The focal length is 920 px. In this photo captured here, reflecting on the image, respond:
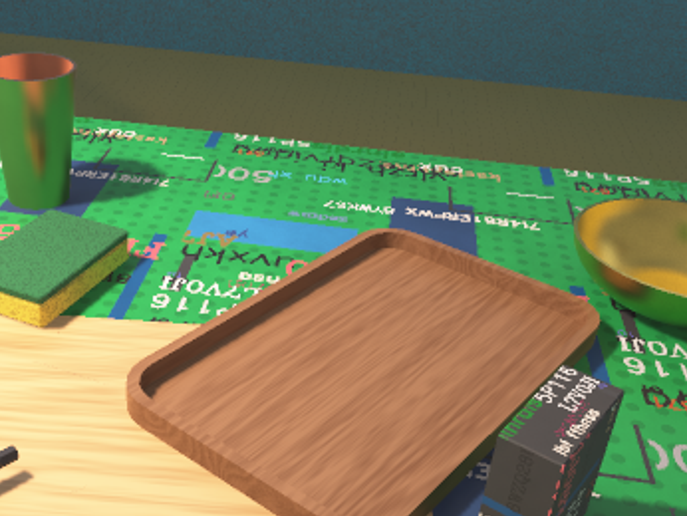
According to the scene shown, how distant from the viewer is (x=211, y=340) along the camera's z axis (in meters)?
0.572

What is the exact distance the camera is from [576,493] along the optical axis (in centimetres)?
44.3

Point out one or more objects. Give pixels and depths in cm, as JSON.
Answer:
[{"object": "sponge", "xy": [42, 266], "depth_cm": 59.5}, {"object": "cup", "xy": [32, 126], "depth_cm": 67.7}]

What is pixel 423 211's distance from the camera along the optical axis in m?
0.784

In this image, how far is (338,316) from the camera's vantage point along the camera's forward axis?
24.42 inches

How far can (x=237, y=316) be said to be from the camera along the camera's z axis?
58.7 cm
